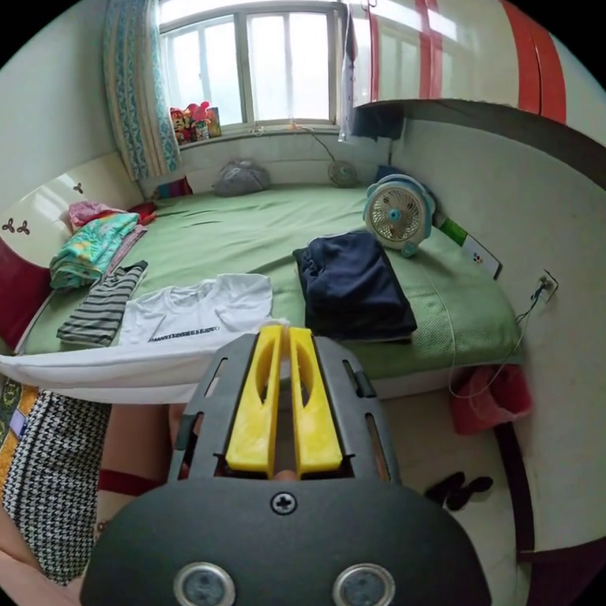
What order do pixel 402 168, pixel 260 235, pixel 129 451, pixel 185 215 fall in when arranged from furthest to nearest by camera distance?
1. pixel 402 168
2. pixel 185 215
3. pixel 260 235
4. pixel 129 451

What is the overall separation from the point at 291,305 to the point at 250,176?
136.2 centimetres

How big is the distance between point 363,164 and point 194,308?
5.986ft

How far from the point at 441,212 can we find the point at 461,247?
1.337 feet

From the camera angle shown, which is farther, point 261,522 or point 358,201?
point 358,201

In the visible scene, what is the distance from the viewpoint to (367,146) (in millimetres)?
1614

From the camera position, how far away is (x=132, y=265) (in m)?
0.77

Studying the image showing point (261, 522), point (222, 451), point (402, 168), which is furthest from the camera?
point (402, 168)

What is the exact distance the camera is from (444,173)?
3.704ft

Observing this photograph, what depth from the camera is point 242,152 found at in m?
1.57

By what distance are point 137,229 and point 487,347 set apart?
5.995 feet

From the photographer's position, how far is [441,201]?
1.23 meters

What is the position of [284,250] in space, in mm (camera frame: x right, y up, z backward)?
(-75, 218, -898)

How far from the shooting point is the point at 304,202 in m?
1.38

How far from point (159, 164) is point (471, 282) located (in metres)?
2.21

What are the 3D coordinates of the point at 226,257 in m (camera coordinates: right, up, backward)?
(-0.308, 0.193, -0.866)

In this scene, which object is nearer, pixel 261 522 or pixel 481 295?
pixel 261 522

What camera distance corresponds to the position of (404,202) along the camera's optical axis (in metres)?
0.79

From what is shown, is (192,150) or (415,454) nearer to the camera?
(415,454)

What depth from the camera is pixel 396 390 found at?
2.762ft

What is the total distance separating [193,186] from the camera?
1.67m

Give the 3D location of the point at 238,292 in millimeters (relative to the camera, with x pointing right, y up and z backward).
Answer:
(-209, 37, -701)

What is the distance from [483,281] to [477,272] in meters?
0.06
